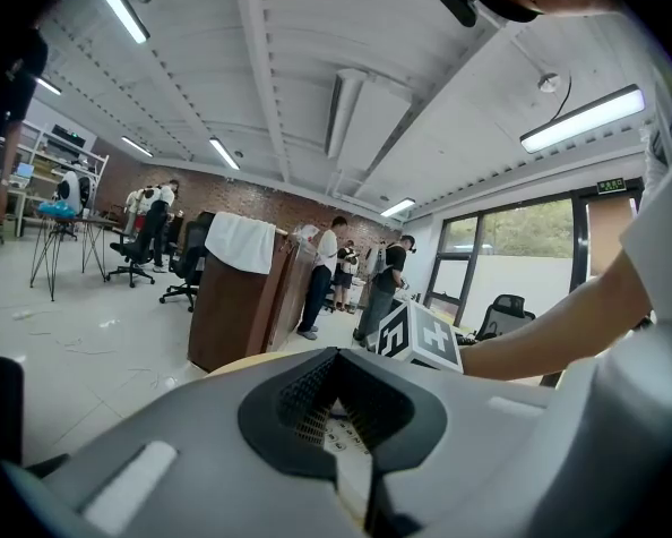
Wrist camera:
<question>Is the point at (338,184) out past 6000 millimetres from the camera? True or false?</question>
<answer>false</answer>
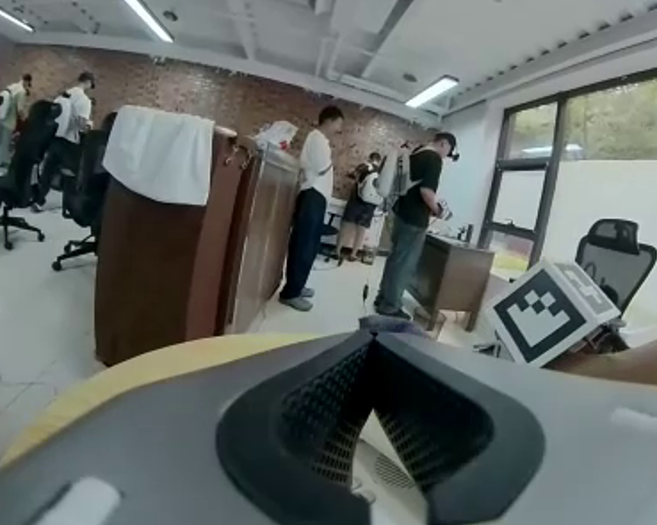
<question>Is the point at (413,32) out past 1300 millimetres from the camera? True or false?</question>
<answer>true</answer>
